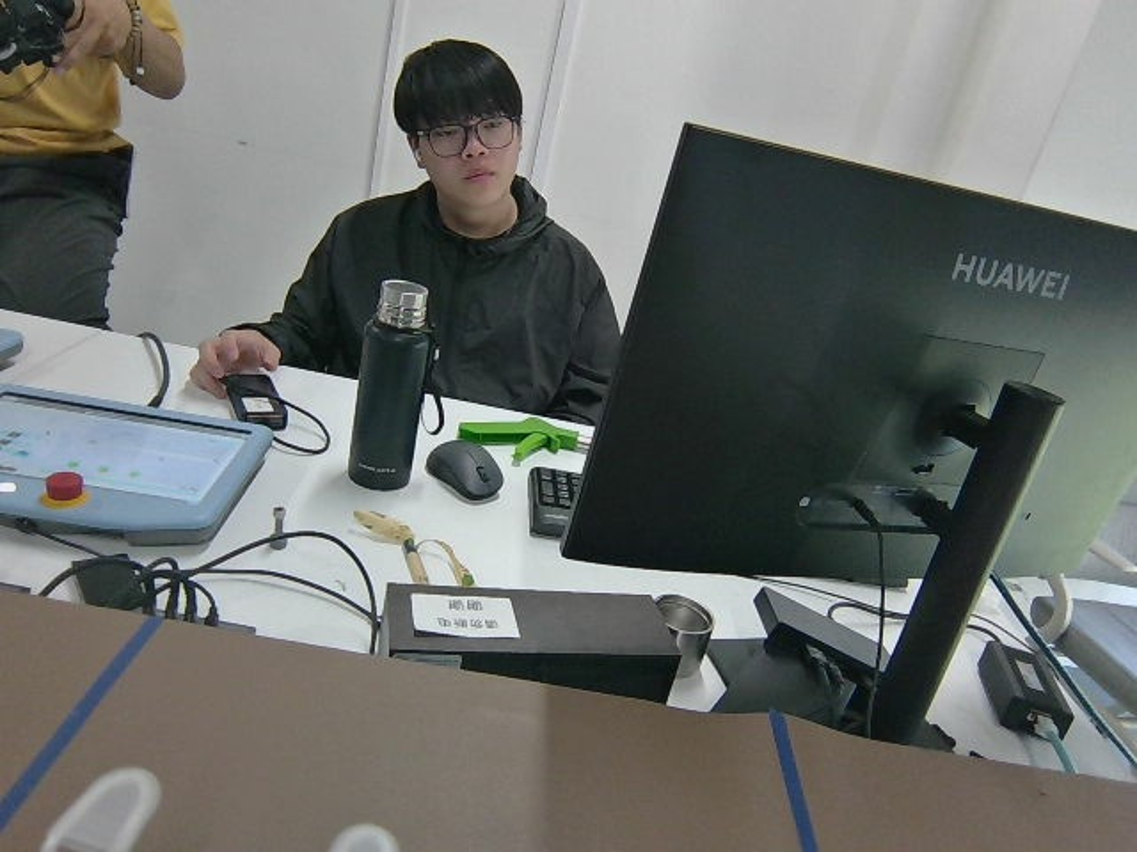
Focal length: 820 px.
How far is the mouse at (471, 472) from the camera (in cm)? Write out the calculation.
Real size ≈ 8.9 cm
Endpoints: (439, 446), (496, 491)
Apparent size = √((496 - 439)² + (491 - 446)²) = 73 px
Distance from the camera = focal length · real size / apparent size = 820 · 8.9 / 73 = 100.0 cm
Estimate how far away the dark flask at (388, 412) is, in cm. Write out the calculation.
Real size ≈ 23.0 cm
Endpoints: (379, 489), (406, 281)
Apparent size = √((406 - 379)² + (489 - 281)²) = 210 px
Distance from the camera = focal length · real size / apparent size = 820 · 23.0 / 210 = 89.8 cm
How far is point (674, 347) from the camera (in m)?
0.54
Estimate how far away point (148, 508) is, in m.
0.73
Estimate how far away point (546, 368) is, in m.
1.36
